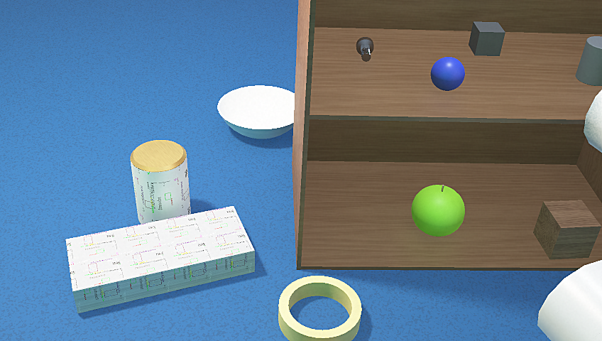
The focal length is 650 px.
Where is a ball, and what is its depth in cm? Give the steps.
Position in the image: (447, 73)
Opposite edges: (431, 73), (464, 73)
Apparent size = 464 - 431 = 33 px
Actual size ≈ 3.8 cm
Depth = focal length * actual size / apparent size = 650 * 3.8 / 33 = 74.8 cm
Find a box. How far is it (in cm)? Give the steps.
Position in the image: (157, 258)
Opposite edges: (71, 276), (247, 236)
Apparent size = sqrt((247 - 71)^2 + (276 - 236)^2) = 180 px
Actual size ≈ 21.9 cm
Depth = focal length * actual size / apparent size = 650 * 21.9 / 180 = 79.1 cm
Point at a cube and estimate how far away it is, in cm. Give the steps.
Position in the image: (486, 38)
Opposite edges: (470, 38), (503, 39)
Apparent size = sqrt((503 - 470)^2 + (39 - 38)^2) = 33 px
Actual size ≈ 4.3 cm
Depth = focal length * actual size / apparent size = 650 * 4.3 / 33 = 84.7 cm
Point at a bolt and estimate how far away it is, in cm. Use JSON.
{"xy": [365, 47], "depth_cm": 82.3}
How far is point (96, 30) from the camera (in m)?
1.443
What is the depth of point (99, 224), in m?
0.907
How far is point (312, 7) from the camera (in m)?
0.642
